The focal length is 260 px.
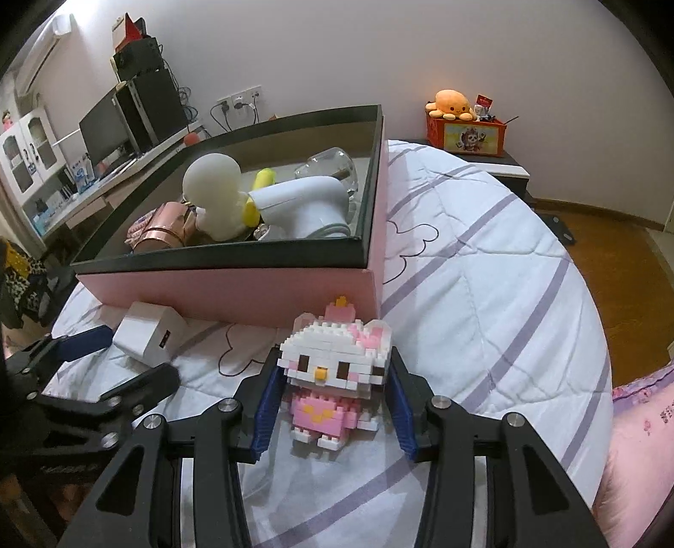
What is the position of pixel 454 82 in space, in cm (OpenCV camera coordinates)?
(52.4, -85.7, 85.3)

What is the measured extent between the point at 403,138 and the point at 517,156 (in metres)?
0.63

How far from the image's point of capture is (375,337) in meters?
0.10

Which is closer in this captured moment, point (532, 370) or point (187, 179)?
point (532, 370)

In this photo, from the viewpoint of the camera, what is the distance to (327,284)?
99 millimetres

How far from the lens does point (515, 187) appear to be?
82.4cm

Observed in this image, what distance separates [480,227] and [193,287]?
0.18m

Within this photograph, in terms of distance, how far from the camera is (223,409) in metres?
0.07

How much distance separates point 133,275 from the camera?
4.90 inches

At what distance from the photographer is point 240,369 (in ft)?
0.40

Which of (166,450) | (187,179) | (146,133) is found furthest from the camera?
(146,133)

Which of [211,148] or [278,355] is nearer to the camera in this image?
[278,355]

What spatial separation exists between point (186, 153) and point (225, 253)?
11.85 inches

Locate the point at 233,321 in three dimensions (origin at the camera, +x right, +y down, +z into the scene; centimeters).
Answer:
(-5.8, 2.7, 13.9)

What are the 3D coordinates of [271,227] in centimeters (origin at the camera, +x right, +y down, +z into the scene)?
(-3.2, -2.3, 12.4)

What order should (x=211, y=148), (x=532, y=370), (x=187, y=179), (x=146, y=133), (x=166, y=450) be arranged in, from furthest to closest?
(x=146, y=133) > (x=211, y=148) > (x=187, y=179) > (x=532, y=370) > (x=166, y=450)

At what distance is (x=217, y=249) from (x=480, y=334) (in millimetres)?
124

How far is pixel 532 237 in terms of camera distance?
146 millimetres

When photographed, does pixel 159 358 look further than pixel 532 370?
Yes

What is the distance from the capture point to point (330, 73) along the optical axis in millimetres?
899

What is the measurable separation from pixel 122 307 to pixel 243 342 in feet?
0.47

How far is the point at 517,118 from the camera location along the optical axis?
2.924ft

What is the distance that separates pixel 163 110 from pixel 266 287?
4.163 ft
